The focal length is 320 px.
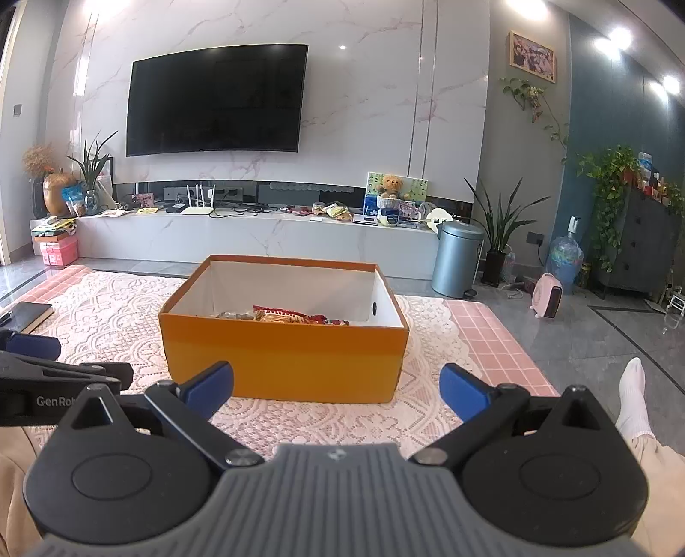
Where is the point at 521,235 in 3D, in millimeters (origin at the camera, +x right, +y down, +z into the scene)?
(1382, -409, 2127)

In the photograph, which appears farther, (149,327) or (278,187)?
(278,187)

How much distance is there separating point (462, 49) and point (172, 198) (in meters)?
2.209

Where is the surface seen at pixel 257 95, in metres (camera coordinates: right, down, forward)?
(-0.476, -1.134, 1.598)

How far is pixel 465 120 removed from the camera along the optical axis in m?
1.783

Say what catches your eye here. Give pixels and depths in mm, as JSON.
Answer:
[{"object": "marble wall", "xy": [364, 107], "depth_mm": 1752}, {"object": "big dark television", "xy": [215, 99], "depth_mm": 1586}, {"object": "grey bin", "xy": [456, 259], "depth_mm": 1680}, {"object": "long white media shelf", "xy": [256, 234], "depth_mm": 1808}]

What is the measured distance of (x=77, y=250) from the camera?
1734 millimetres

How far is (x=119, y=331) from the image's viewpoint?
0.469 m

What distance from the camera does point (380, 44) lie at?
1567 millimetres

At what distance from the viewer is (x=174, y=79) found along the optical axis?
1.493 metres

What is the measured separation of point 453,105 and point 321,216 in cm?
114.2

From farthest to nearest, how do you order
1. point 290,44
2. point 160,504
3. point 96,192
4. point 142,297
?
point 96,192, point 290,44, point 142,297, point 160,504

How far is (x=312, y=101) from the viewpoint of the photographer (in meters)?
1.724

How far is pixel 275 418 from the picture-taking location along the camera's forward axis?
14.24 inches

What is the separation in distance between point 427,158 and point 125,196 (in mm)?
2143

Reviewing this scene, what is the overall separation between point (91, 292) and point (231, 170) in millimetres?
1526

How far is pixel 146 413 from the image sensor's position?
7.5 centimetres

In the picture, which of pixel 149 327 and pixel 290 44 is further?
pixel 290 44
